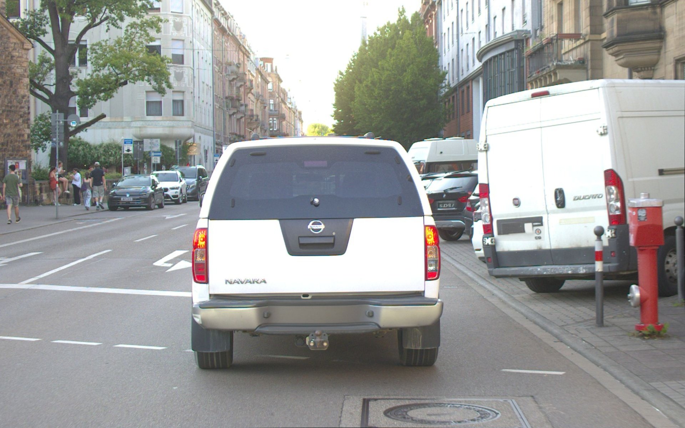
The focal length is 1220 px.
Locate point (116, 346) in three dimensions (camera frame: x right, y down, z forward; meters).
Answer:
(-1.97, 1.20, 10.77)

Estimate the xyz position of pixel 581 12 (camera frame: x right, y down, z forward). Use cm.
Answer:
(843, -685, 4274)

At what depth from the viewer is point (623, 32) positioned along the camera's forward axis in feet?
110

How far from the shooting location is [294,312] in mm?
8109

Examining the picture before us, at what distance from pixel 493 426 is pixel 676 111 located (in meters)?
7.57

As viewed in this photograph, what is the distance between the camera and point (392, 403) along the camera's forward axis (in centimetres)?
793

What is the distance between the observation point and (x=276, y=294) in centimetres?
813

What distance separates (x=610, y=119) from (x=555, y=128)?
2.37 ft

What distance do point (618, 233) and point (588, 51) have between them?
97.5ft

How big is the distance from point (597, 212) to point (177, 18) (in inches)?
2466

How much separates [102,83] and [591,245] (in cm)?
5906

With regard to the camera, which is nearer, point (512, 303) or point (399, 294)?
point (399, 294)

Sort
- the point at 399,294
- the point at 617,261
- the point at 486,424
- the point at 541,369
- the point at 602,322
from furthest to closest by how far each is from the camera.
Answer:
the point at 602,322 → the point at 617,261 → the point at 541,369 → the point at 399,294 → the point at 486,424

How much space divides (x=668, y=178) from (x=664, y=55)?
789 inches

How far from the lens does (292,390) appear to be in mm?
8501

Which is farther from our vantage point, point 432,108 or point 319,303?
point 432,108

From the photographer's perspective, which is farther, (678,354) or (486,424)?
(678,354)

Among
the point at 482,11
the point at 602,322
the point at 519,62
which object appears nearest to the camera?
the point at 602,322

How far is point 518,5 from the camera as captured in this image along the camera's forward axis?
62.5 meters

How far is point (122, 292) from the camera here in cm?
1575

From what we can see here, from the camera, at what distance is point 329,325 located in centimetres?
811

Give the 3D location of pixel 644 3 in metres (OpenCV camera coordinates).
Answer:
(8.15, -5.50, 32.77)

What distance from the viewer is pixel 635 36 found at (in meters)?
32.6
